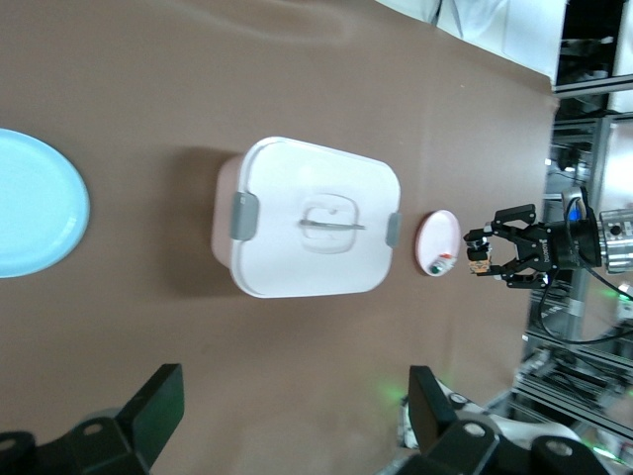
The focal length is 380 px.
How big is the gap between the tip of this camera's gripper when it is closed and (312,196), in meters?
0.45

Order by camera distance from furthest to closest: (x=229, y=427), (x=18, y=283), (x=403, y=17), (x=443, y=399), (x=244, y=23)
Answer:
(x=403, y=17)
(x=229, y=427)
(x=244, y=23)
(x=18, y=283)
(x=443, y=399)

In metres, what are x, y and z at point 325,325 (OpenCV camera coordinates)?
(0.014, 0.188, 0.865)

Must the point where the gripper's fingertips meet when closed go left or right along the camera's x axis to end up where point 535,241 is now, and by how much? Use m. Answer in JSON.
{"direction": "right", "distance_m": 0.321}

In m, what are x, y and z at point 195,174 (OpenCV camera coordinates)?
(-0.206, -0.111, 0.634)

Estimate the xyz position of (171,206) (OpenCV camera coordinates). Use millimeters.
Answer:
(-239, -57, 618)

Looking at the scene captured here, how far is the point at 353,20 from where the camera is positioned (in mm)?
786

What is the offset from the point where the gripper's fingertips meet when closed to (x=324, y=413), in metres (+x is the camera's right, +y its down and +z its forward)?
(0.023, 0.344, 0.740)

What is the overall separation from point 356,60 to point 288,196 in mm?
415

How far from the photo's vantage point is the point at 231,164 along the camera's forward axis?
60.8 cm

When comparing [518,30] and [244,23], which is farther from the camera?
[518,30]

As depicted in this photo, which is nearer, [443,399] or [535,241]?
[443,399]

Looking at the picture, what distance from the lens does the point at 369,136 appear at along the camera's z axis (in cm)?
86.1

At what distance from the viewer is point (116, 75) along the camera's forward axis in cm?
54.4

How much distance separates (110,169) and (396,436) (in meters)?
1.01

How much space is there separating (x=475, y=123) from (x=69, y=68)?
1.00 m

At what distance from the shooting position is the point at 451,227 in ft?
3.57

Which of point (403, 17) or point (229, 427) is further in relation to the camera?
point (403, 17)

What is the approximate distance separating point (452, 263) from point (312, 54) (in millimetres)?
683

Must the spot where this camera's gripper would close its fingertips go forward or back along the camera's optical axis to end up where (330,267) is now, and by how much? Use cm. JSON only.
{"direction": "forward", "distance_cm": 47.8}

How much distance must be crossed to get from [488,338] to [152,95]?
4.227ft

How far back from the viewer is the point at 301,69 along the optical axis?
72.7cm

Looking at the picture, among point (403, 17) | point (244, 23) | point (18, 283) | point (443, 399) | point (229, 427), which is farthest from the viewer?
point (403, 17)

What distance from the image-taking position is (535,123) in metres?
1.34

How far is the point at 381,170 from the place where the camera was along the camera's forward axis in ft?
2.24

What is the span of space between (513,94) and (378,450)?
115.9cm

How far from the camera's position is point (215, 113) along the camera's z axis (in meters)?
0.64
